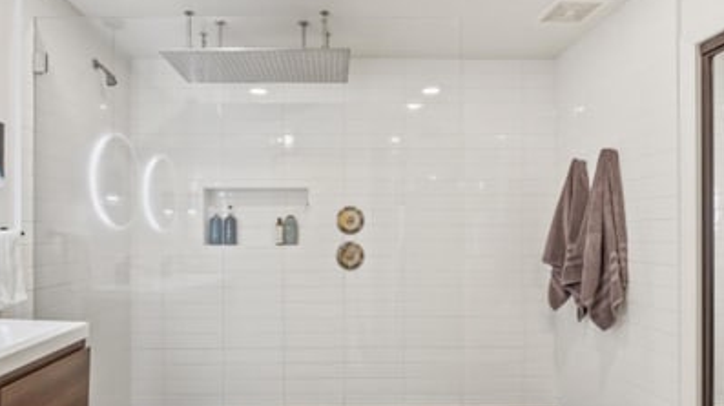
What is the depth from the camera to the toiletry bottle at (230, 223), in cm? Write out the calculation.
Opposite edges: (231, 205), (231, 245)
Real size across the line of sight ≈ 20.6 cm
Size in pixels = 245 - 205 = 40 px
Focal length ≈ 530 px
Distance from the camera = focal length × real size / size in pixels = 530 × 20.6 / 40 = 272.9 cm
